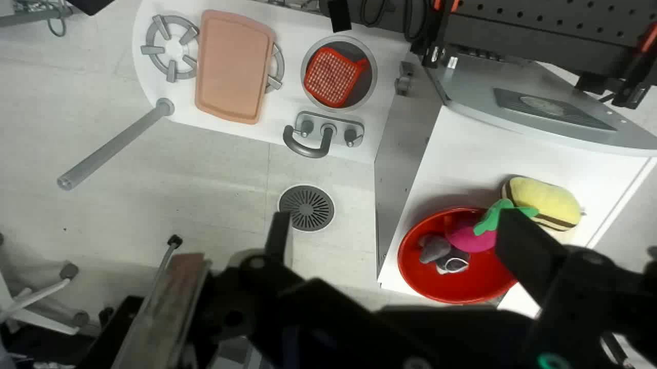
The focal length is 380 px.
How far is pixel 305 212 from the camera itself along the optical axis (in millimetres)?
1616

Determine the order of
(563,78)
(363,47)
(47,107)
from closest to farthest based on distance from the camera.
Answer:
1. (563,78)
2. (363,47)
3. (47,107)

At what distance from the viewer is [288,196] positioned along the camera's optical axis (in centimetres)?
158.0

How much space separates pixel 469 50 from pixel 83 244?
194.9cm

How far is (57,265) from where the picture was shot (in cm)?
191.8

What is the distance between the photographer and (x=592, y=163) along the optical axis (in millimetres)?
447

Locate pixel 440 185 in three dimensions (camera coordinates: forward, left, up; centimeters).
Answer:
(48.5, -14.5, -0.2)

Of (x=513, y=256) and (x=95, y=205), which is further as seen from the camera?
(x=95, y=205)

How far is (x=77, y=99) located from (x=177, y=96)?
2.683 ft

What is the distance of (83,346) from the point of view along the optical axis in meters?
2.052

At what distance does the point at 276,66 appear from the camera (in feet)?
2.689

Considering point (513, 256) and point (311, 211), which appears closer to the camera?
point (513, 256)

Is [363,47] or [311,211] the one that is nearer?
[363,47]

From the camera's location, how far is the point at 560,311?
86 mm

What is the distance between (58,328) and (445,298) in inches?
89.99

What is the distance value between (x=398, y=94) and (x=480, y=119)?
13.31 inches

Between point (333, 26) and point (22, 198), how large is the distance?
6.063 ft

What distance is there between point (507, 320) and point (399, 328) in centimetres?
3.2

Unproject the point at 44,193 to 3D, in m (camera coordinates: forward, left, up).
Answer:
(1.676, 1.260, -0.042)

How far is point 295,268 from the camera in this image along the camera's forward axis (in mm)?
1797

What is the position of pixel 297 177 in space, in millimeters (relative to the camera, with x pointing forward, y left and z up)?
(1527, 121, 27)

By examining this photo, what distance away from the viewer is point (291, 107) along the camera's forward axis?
2.846 feet

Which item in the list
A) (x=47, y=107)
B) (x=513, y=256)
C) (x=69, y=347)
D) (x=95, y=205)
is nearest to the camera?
(x=513, y=256)
